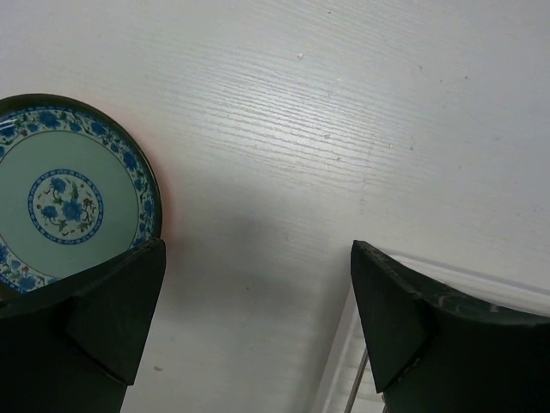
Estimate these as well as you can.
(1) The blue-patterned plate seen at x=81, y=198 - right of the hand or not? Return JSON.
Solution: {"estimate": false}
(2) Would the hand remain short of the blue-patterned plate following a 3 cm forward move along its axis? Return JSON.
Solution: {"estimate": true}
